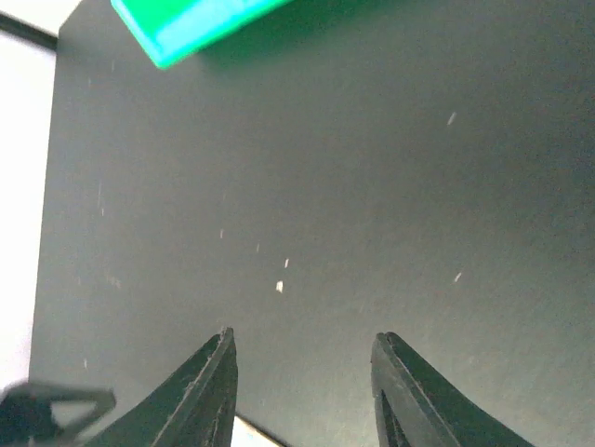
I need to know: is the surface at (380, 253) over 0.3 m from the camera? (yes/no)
No

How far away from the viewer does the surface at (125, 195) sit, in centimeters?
It's about 44.3 cm away.

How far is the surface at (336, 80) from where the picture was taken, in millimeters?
Its depth is about 248 mm.

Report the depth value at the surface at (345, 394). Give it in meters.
About 0.221 m from the camera.

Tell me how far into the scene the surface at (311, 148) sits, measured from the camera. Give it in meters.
Somewhere near 0.257 m.

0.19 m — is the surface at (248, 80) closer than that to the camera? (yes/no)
No

